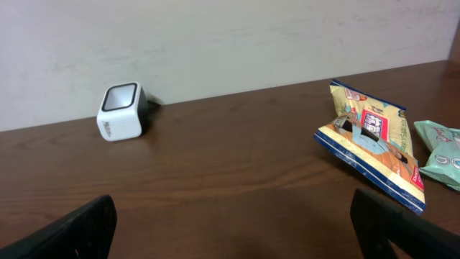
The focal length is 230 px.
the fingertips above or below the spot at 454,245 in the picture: Above.
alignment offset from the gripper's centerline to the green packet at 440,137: Right: 0.276 meters / down: 0.064 meters.
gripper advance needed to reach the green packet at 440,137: 0.200 meters.
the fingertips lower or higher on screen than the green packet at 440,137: Lower.
